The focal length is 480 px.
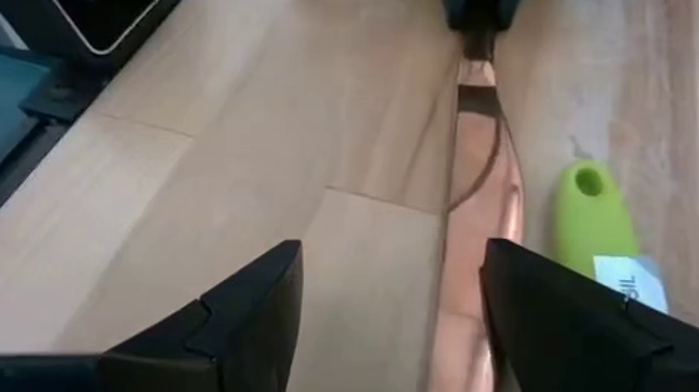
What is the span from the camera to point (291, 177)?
0.137 metres

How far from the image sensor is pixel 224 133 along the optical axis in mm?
149

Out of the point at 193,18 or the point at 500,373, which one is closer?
the point at 500,373

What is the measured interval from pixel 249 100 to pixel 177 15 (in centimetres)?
6.0

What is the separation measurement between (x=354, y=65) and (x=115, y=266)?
0.312 ft

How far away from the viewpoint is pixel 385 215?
0.128m

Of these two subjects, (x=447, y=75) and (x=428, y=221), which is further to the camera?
(x=447, y=75)

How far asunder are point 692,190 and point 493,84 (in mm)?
60

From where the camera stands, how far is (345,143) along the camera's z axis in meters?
0.142

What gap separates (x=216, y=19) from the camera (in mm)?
180

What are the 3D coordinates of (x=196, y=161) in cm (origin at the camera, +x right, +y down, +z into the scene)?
(-4.6, -1.1, 14.4)

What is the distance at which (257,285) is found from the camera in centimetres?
8.1

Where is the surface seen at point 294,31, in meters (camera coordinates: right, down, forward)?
(-0.020, -0.060, 0.172)

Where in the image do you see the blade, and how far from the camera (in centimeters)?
[472,263], 11.9 centimeters

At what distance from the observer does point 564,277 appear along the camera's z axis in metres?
0.084

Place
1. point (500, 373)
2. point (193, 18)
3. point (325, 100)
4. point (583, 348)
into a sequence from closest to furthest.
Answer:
point (583, 348)
point (500, 373)
point (325, 100)
point (193, 18)

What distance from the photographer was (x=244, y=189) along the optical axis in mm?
137

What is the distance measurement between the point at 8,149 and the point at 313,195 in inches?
4.16
